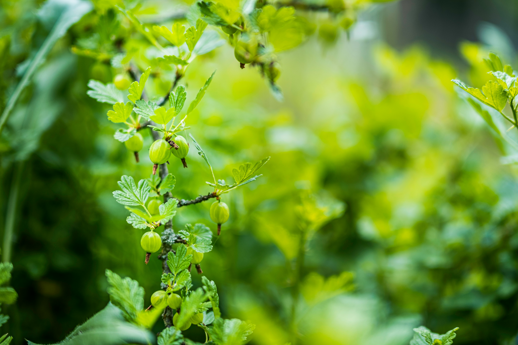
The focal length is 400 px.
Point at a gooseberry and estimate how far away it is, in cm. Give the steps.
Pixel: (219, 213)
Endpoints: (218, 200), (218, 235)
Apparent size = 235 - 200 = 35 px
Real size ≈ 2.0 cm
Depth = focal length · real size / apparent size = 400 · 2.0 / 35 = 22.9 cm
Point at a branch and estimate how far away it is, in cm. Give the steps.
Pixel: (196, 200)
Endpoints: (176, 205), (217, 194)
Apparent size = √((217 - 176)² + (205 - 194)²) = 42 px
Real size ≈ 2.3 cm
Depth = focal length · real size / apparent size = 400 · 2.3 / 42 = 21.9 cm
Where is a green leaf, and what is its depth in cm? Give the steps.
Pixel: (489, 93)
Endpoints: (451, 80), (506, 100)
Apparent size = √((506 - 451)² + (100 - 80)²) = 59 px
Real size ≈ 3.4 cm
Depth = focal length · real size / apparent size = 400 · 3.4 / 59 = 23.1 cm
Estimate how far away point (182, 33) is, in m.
0.228
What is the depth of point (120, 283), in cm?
20.7
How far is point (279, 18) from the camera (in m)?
0.235
